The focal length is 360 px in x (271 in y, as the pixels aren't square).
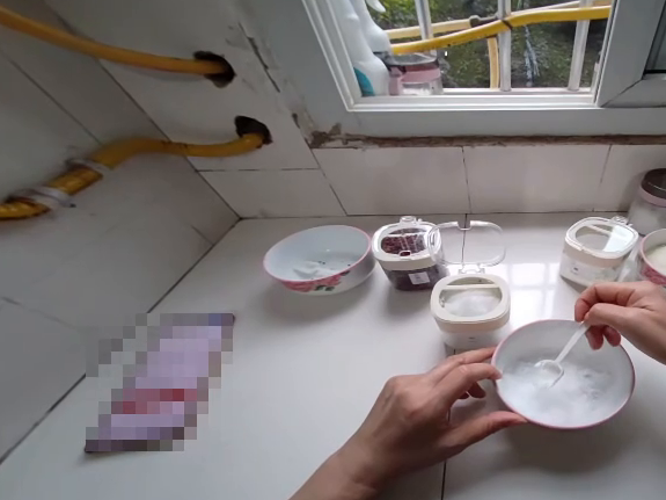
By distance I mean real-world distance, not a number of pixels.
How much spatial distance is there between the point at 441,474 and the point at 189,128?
0.58 metres

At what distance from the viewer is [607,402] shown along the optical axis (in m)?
0.25

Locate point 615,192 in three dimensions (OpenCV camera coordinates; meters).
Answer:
(0.390, -0.118, 0.431)

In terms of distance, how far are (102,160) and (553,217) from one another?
522 millimetres

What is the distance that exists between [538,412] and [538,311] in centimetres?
16.0

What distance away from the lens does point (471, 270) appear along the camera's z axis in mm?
355

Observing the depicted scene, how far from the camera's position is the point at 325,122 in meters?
0.53

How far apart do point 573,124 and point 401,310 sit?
0.38 metres

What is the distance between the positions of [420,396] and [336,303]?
245mm

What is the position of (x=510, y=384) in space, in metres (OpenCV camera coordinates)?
(0.149, 0.167, 0.305)

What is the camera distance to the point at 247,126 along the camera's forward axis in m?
0.55

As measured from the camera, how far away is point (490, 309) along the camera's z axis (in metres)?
0.32

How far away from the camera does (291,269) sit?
53.2 cm

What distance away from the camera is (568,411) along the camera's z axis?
258mm

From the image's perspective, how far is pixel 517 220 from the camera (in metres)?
0.50

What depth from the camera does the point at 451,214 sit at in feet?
1.85

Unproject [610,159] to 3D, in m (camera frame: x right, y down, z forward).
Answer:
(0.350, -0.170, 0.397)
